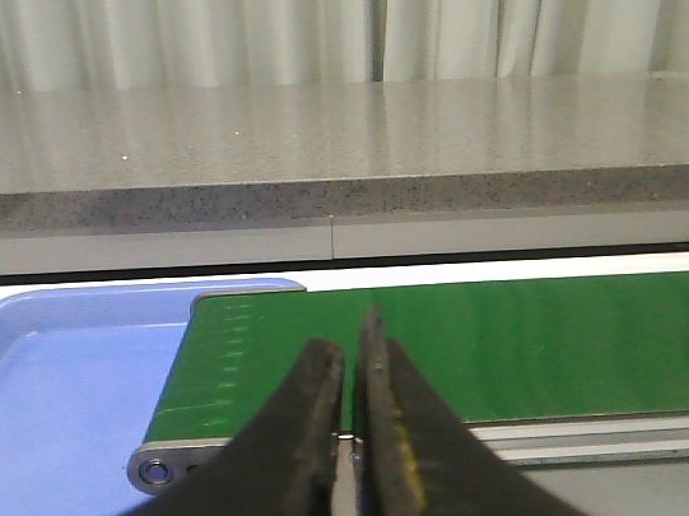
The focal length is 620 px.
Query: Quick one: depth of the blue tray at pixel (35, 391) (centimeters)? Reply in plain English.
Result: The camera is 46.3 centimeters from the blue tray at pixel (35, 391).
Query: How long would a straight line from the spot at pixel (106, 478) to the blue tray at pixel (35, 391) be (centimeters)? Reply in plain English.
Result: Close to 11.9 centimeters.
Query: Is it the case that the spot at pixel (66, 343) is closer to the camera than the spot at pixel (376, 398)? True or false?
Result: False.
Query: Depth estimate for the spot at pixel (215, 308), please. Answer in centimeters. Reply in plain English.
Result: That's 42.8 centimeters.
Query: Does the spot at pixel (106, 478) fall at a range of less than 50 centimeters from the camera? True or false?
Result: True.
